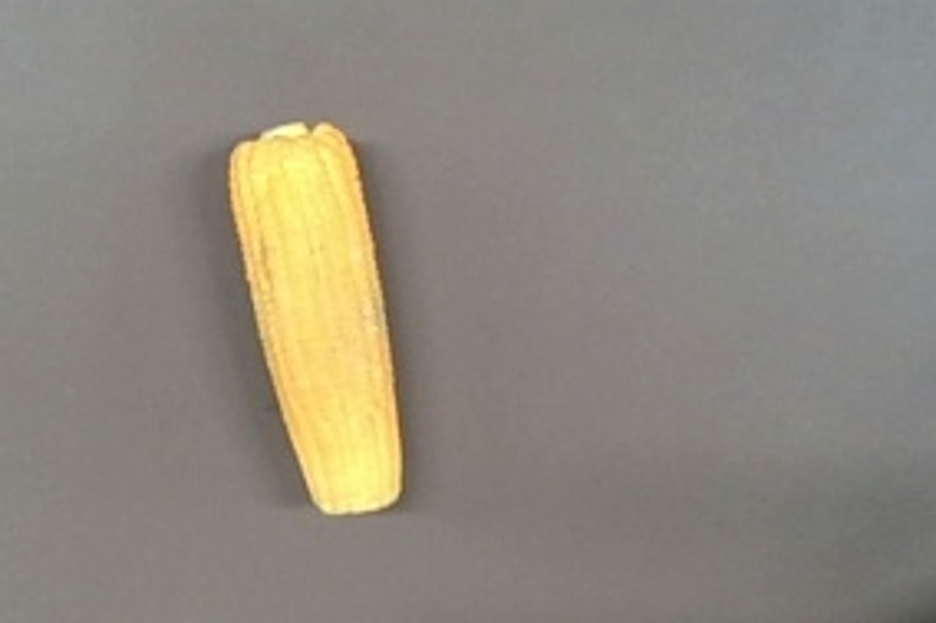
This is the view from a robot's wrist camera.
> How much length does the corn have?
about 15.4 cm
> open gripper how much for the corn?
about 4.8 cm
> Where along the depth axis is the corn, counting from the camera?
about 47.7 cm
